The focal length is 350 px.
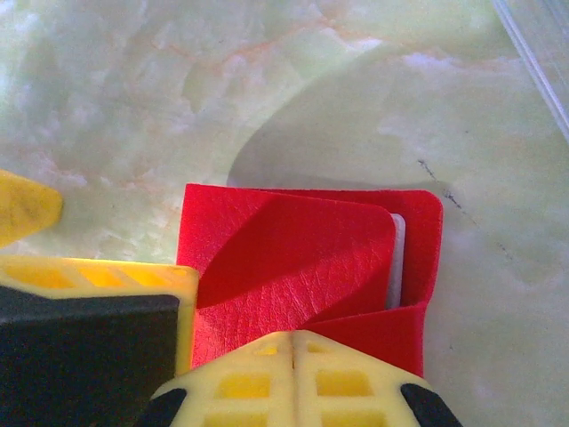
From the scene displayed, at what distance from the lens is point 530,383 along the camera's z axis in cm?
8.7

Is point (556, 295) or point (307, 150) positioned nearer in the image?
point (556, 295)

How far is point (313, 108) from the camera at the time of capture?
11.5 centimetres

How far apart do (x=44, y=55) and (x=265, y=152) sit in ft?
0.46

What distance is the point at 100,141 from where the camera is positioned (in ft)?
0.50

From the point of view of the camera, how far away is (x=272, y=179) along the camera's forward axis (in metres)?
0.12

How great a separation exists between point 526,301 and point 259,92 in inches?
4.08

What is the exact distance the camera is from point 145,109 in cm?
14.4

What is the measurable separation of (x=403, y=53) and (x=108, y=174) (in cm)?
12.5

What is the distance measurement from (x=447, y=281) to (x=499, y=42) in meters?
0.07

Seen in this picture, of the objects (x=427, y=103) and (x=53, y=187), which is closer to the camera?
(x=427, y=103)

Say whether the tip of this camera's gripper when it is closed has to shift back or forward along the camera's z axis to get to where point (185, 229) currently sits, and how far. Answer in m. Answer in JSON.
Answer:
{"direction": "forward", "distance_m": 0.024}

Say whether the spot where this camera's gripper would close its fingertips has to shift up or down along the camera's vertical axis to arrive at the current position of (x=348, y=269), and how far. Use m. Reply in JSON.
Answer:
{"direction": "up", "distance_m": 0.022}

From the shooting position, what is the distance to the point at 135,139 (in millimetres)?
144

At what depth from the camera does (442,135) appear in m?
0.10

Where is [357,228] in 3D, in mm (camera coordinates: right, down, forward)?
(19, 4, 92)

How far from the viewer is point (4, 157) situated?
0.18 metres

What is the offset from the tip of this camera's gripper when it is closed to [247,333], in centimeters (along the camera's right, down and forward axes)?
(-1.4, -0.1, 1.1)

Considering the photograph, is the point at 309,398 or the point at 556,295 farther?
the point at 556,295

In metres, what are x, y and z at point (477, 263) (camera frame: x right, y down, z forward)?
(0.052, 0.014, 0.093)

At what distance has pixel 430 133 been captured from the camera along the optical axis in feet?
0.33

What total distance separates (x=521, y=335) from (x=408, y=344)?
3.1 centimetres

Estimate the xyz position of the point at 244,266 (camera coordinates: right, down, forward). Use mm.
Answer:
(-13, 16, 104)

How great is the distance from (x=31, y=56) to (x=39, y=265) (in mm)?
167

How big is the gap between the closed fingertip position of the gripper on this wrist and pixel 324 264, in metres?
0.02

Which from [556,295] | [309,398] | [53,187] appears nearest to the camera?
[309,398]

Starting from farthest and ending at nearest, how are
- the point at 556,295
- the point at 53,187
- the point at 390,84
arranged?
the point at 53,187
the point at 390,84
the point at 556,295
